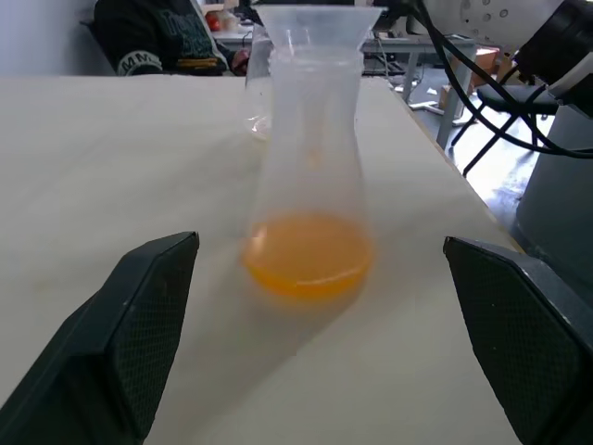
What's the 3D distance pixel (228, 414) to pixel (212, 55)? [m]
Around 1.162 m, point to point.

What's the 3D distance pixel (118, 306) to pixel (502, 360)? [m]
Around 0.075 m, point to point.

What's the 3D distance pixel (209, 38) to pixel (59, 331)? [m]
Around 1.249 m, point to point.

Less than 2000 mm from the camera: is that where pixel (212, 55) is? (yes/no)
yes

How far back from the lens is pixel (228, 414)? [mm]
Approximately 149 mm.

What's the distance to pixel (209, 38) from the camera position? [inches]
44.6 in.

